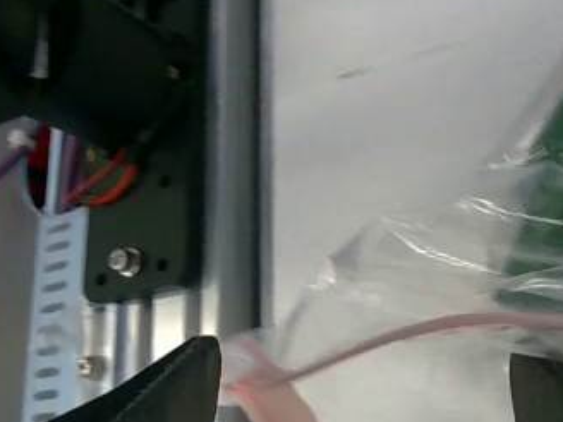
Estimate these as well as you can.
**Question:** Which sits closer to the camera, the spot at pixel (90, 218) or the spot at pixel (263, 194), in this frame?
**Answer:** the spot at pixel (263, 194)

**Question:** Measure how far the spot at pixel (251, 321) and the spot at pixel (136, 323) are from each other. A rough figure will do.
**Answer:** about 3 in

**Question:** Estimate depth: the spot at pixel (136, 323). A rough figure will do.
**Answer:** about 12 in

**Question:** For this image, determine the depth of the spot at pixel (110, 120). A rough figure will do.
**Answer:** about 12 in

